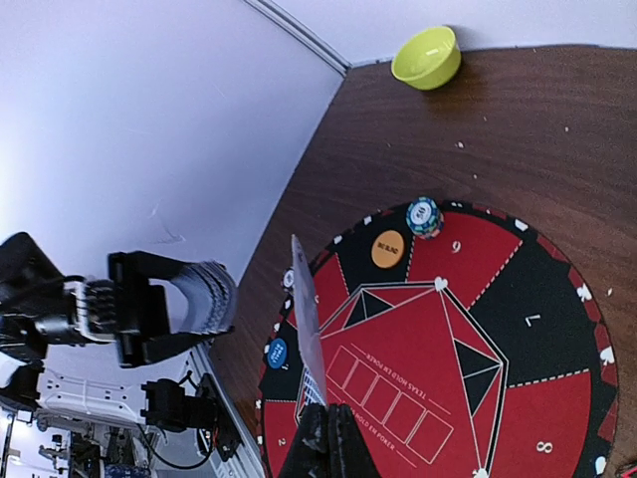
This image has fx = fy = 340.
Q1. From where the camera stands, is the spot at pixel 366,355 or the spot at pixel 149,264 closer?
[1] the spot at pixel 149,264
[2] the spot at pixel 366,355
A1. 1

Q2. What's the camera depth reading for the spot at pixel 555,64?
[1] 56.7 cm
[2] 31.2 cm
[3] 9.4 cm
[4] 17.2 cm
A2. 2

Q3. Tell me the distance from the viewpoint to the spot at pixel 440,137.
[1] 11.3 cm
[2] 21.8 cm
[3] 42.1 cm
[4] 5.8 cm
A3. 3

Q4. camera to the spot at pixel 445,245 distance pls
[1] 35.8 cm
[2] 22.7 cm
A4. 1

Q5. Using depth, how far is the spot at pixel 555,64 from the spot at pixel 366,355?
[1] 43.0 cm
[2] 24.4 cm
A5. 1

Q6. Is the spot at pixel 494,459 nearer to the camera than the spot at pixel 333,310, or the other way round?
[1] the spot at pixel 494,459
[2] the spot at pixel 333,310
A6. 1

